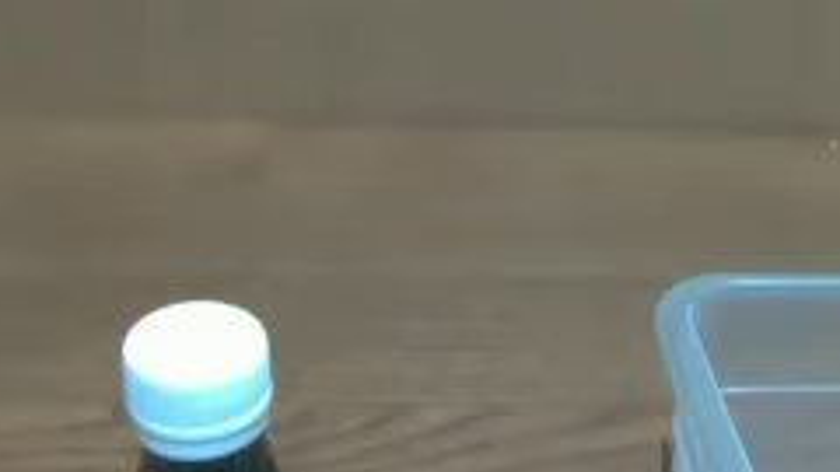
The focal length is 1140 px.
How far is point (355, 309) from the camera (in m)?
0.455
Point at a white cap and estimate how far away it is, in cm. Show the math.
Location: (197, 347)
Edge pixels: (124, 381), (271, 381)
Span in pixels = 271 - 124 = 147 px
Physical span ~ 2.9 cm
Depth = focal length * physical span / span in pixels = 1140 * 2.9 / 147 = 22.5 cm
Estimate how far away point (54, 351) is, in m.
0.416
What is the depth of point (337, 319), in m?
0.446
